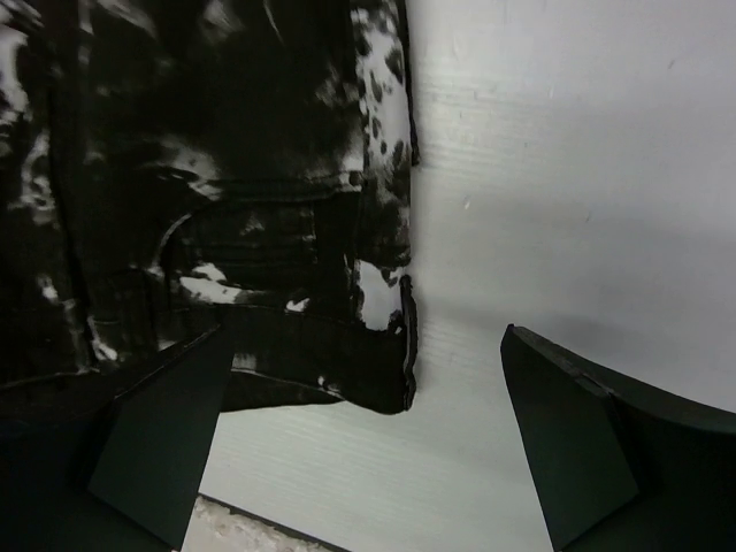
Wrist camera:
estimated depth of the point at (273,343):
23.4 cm.
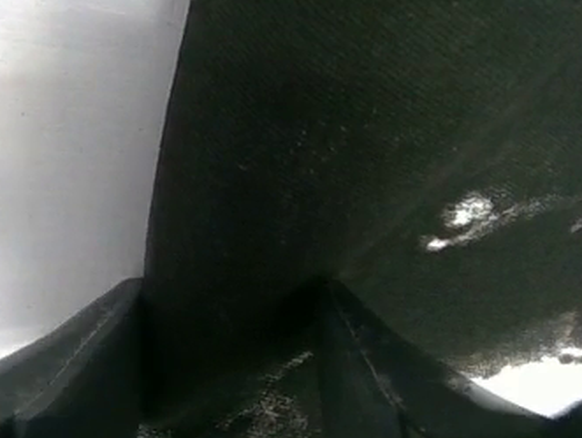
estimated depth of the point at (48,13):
11.0 cm.
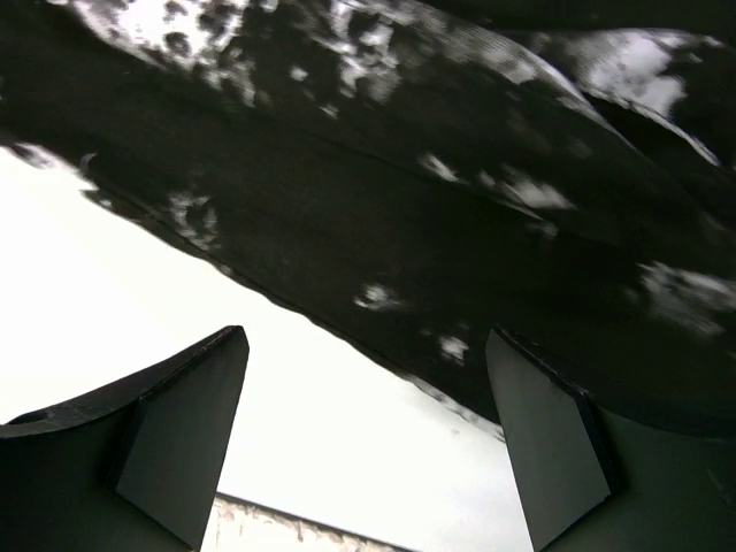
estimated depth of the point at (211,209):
26.0 cm.
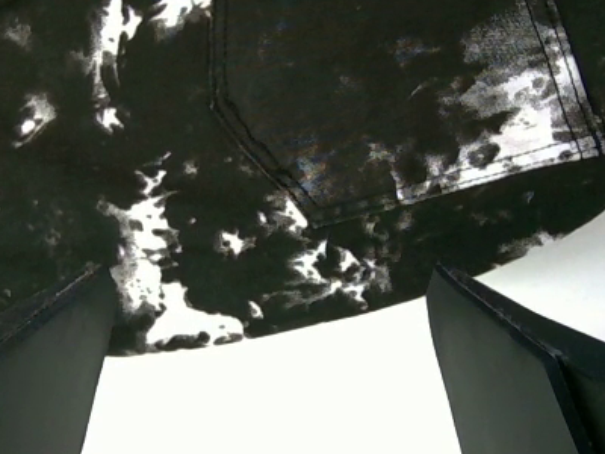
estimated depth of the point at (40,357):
10.4 cm.
